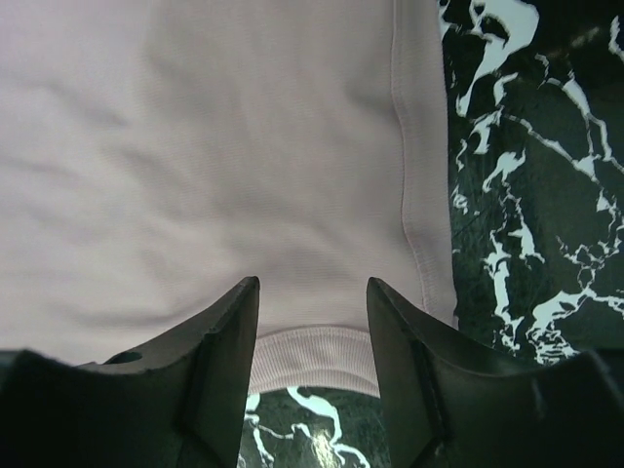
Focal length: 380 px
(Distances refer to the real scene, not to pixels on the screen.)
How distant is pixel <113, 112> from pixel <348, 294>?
155 mm
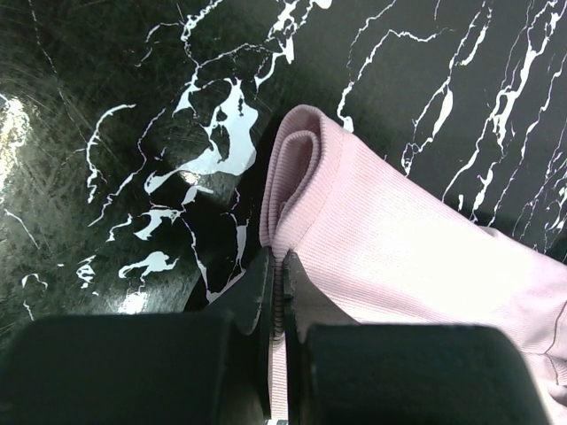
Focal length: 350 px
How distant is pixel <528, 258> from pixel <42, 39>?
314 mm
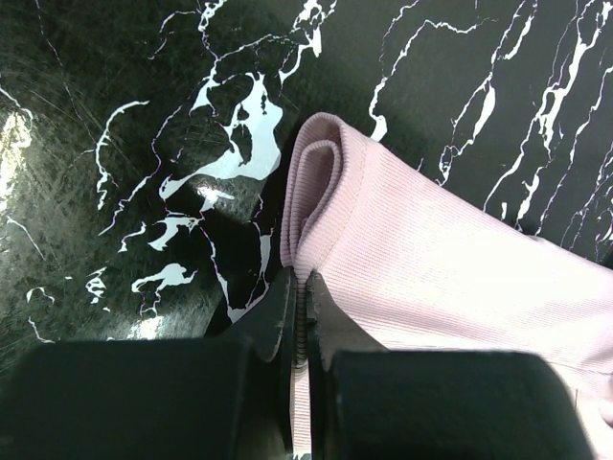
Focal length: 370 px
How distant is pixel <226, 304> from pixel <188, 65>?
93 mm
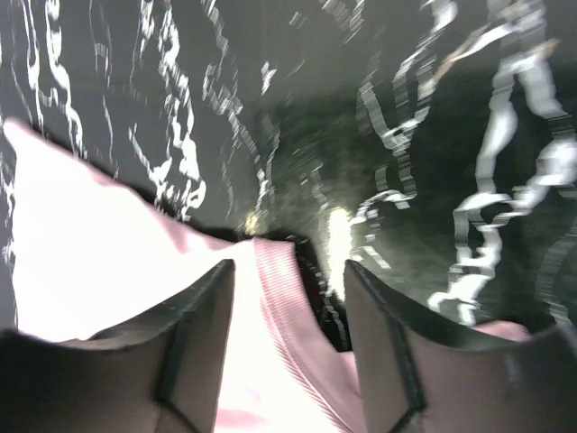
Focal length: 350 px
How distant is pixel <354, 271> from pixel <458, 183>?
85 mm
